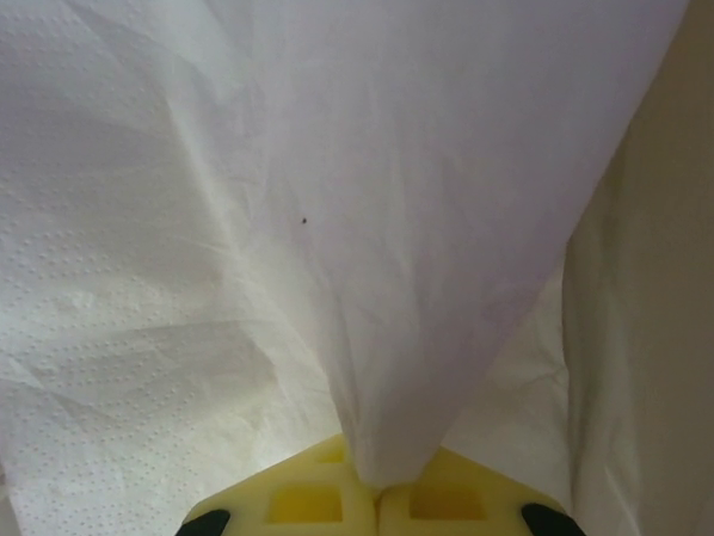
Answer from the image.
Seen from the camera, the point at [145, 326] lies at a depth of 90 mm.
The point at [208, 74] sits 91 mm from the camera.
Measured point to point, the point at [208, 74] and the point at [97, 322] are 52 mm apart.
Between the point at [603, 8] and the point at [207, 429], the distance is 129 mm.
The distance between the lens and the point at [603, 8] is 108 mm.
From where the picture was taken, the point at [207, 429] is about 92 mm away.
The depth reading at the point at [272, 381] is 93 mm.
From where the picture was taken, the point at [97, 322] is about 88 mm away.
